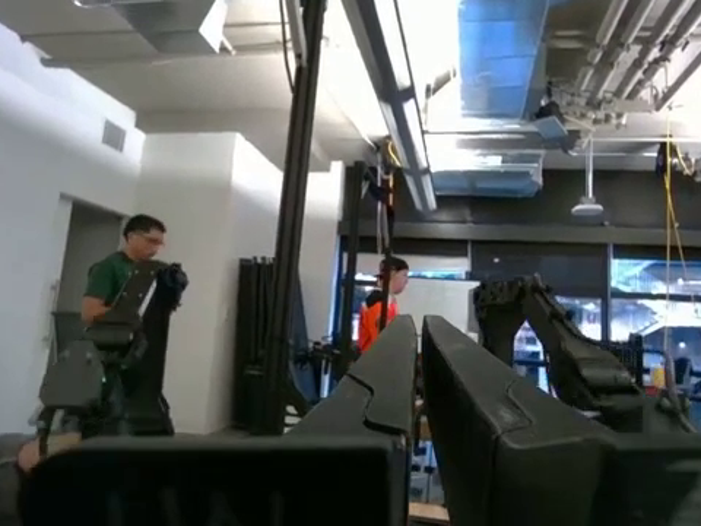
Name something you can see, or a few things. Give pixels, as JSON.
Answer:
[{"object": "person", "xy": [123, 278]}]

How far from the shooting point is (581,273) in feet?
15.66

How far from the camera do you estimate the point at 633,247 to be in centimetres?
468.3

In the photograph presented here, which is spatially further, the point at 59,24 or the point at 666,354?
the point at 666,354

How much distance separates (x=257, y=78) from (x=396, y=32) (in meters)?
1.57

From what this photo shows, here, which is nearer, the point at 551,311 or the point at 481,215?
the point at 551,311

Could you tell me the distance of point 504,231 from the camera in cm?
507.6

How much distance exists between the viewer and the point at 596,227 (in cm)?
481.9

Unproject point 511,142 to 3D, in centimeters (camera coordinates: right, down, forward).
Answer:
(145.7, -108.5, 416.9)

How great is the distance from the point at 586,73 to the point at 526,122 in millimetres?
614

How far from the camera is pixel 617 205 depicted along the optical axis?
4806 mm

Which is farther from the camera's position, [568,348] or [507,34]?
[507,34]

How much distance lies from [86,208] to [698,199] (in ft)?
19.66

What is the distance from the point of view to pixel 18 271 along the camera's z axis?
12.822 ft

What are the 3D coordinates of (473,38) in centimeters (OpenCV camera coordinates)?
(76.5, -138.5, 286.7)

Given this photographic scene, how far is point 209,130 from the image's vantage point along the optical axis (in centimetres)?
490.9

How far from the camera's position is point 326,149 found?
16.253ft

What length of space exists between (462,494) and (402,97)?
3502 millimetres
